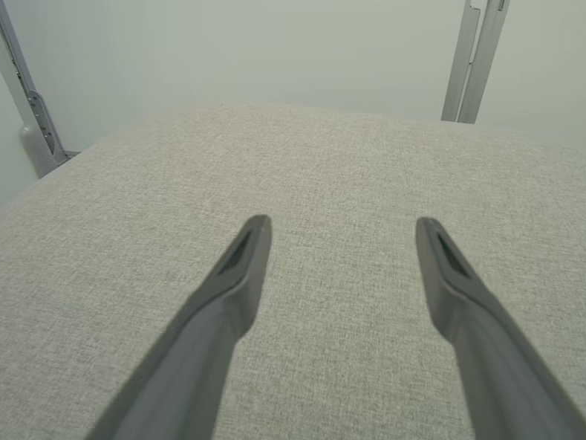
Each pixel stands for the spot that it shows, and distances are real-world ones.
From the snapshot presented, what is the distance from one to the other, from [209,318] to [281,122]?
385 mm

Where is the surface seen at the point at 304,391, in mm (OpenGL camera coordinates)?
(7, -86, -184)

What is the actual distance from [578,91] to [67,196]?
865 millimetres

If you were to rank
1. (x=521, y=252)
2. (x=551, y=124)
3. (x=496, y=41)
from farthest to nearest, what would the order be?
(x=551, y=124)
(x=496, y=41)
(x=521, y=252)

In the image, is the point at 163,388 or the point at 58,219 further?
the point at 58,219

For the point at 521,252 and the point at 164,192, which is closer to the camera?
the point at 521,252

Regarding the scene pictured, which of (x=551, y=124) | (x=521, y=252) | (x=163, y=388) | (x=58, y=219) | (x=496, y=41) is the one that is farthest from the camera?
(x=551, y=124)

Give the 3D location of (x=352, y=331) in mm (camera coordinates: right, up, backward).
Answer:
(34, -63, -204)

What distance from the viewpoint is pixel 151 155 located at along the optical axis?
0.38m

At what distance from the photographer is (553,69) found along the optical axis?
25.14 inches

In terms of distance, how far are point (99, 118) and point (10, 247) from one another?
0.78 meters

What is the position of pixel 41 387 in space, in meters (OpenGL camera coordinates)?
(-0.128, -0.086, -0.196)

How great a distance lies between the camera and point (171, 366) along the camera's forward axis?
0.07 metres

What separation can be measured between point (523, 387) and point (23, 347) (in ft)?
0.81

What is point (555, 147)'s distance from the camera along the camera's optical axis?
1.214 ft

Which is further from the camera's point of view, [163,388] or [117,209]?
[117,209]

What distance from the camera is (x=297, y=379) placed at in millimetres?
189

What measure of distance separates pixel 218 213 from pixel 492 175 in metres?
0.25

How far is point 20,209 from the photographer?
1.065 ft

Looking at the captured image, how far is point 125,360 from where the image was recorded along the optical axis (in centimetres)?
20.4

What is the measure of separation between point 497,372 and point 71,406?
204mm

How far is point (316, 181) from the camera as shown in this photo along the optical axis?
31.8 centimetres

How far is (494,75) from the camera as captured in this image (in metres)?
0.68
